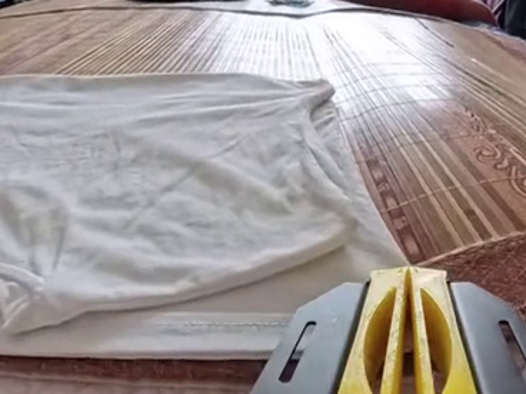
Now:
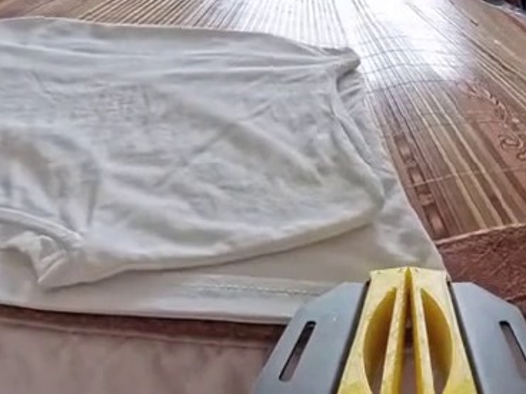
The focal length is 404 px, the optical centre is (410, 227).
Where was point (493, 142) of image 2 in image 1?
[469, 155]
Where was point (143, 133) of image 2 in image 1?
[113, 178]
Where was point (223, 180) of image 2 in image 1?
[190, 217]
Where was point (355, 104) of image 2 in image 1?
[329, 133]
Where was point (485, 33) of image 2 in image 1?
[461, 53]
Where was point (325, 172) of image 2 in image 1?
[294, 200]
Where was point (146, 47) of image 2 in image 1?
[119, 96]
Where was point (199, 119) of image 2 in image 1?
[168, 159]
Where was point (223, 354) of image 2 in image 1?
out of view
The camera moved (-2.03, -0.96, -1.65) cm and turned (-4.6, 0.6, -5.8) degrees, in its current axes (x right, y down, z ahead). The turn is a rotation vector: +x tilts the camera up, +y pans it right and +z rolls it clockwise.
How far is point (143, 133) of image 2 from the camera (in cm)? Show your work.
Match in image 1: (113, 178)
Lens distortion: too large to triangulate
Depth ≈ 29.4 cm
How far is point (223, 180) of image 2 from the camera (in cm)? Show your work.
Match in image 1: (190, 217)
Lens distortion: too large to triangulate
Depth ≈ 27.4 cm
